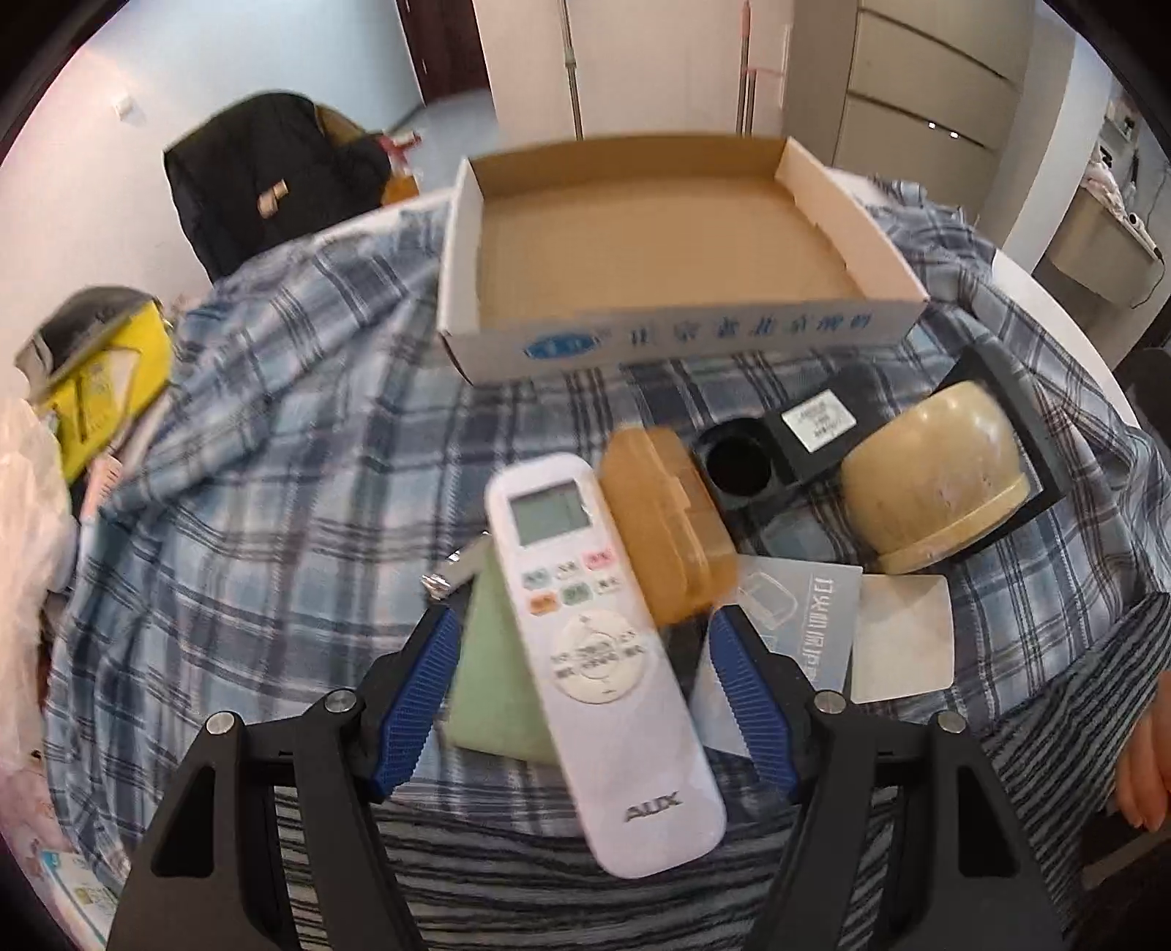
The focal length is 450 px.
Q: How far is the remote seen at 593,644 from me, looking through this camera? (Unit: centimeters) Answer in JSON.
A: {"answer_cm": 13.0}
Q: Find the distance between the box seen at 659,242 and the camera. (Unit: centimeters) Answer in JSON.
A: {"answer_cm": 23.8}
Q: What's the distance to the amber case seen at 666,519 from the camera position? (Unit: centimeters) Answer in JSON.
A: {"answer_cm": 12.4}
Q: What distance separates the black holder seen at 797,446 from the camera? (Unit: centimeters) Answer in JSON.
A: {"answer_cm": 16.1}
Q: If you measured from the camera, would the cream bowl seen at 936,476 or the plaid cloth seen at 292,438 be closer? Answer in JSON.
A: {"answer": "cream bowl"}
